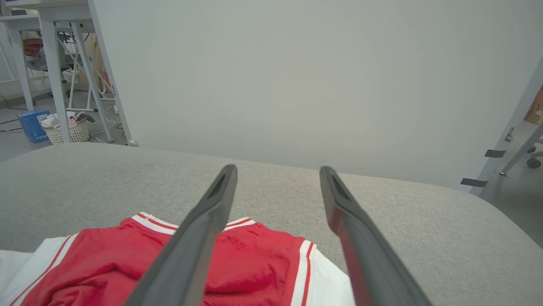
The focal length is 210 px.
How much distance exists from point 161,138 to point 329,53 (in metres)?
0.66

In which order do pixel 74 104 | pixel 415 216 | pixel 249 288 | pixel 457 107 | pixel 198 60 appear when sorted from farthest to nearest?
pixel 74 104
pixel 198 60
pixel 457 107
pixel 415 216
pixel 249 288

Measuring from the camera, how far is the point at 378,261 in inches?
2.37

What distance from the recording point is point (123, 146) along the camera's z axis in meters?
0.53

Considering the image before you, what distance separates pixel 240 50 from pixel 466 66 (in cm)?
54.6

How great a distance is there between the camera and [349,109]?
0.56 metres

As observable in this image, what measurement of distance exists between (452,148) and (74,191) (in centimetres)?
84.3

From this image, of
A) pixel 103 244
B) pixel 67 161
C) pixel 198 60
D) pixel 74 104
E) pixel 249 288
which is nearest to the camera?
pixel 249 288

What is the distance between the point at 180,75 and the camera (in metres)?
0.65

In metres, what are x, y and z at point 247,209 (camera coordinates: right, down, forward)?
(-0.036, 0.088, 0.318)

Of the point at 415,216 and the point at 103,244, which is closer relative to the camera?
the point at 103,244

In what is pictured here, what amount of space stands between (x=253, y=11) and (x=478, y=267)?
642 millimetres

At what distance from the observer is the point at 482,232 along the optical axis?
30.0 centimetres

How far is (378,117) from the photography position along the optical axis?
1.815 feet

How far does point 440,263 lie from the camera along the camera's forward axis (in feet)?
0.81

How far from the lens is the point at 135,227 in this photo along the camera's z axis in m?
0.27

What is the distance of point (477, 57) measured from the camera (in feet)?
1.44

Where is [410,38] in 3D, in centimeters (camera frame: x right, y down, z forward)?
(31.6, -25.4, 45.8)

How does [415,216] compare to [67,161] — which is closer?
[415,216]

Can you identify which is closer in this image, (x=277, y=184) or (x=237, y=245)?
(x=237, y=245)

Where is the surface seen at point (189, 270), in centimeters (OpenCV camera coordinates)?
(-2.4, 3.5, 6.1)

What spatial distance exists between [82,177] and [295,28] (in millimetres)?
558

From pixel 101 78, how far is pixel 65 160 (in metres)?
2.79
